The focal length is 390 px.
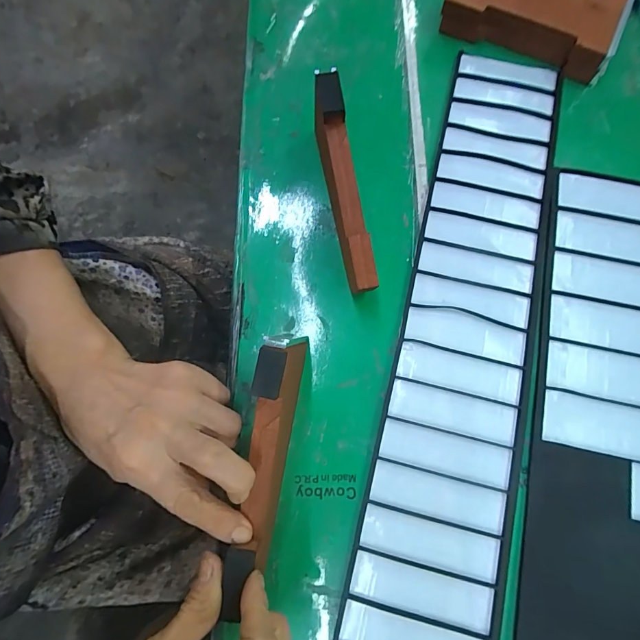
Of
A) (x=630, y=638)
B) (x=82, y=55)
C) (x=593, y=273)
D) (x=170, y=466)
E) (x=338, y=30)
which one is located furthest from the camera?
(x=82, y=55)

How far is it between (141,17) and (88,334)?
1531mm

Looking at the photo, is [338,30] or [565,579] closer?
[565,579]

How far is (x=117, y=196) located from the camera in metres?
1.13

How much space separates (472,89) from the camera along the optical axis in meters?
0.34

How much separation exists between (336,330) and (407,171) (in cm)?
15.3

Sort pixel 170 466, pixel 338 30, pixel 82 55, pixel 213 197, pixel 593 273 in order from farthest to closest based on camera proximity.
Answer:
pixel 82 55
pixel 213 197
pixel 338 30
pixel 593 273
pixel 170 466

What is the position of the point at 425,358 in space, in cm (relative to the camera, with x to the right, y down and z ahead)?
(7.8, 2.7, 28.1)

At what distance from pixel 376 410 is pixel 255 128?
0.858 feet

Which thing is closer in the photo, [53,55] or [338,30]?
[338,30]

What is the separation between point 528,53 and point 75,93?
54.54 inches

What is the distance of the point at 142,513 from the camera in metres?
0.32

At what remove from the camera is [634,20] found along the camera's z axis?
0.35 meters

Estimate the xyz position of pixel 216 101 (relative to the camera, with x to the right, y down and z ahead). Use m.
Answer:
(-0.315, -0.675, 1.180)

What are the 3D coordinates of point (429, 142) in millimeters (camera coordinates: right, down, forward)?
(98, -158, 332)

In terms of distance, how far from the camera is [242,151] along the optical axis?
0.33m

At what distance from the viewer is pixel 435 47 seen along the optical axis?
0.36 metres

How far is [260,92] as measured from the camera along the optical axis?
13.59 inches

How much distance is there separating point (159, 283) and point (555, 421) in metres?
0.35

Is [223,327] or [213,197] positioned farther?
[213,197]

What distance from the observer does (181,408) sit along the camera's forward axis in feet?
0.73

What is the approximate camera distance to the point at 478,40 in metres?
0.35

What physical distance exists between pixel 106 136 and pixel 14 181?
1075mm
